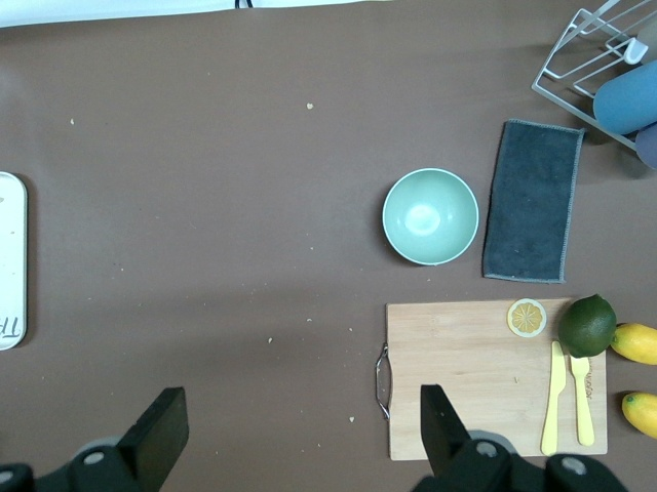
What's the z-distance of the cutting board located at [482, 374] from the camera? Report lengths in metres.
The camera is 0.584 m from the cutting board located at [482, 374].
How much distance lies between the cutting board located at [482, 374] and the spot at [553, 39], point to point? Report lengths in metres.
Looks like 0.510 m.
Guess how far the spot at [312, 303] is from the lens. Report lengths in metres.
Roughly 0.592 m from the viewpoint.
Report the point-to-point distance between the spot at [260, 222] and the spot at [40, 377]. Report lengths in metres.
They're about 0.405 m apart.
Could you work out the distance between the spot at [312, 303] and the spot at [109, 109]? Report lengths in metres.
Straight line: 0.418 m.
Depth to the spot at [109, 109], please. Report lengths in metres.
0.584 m.
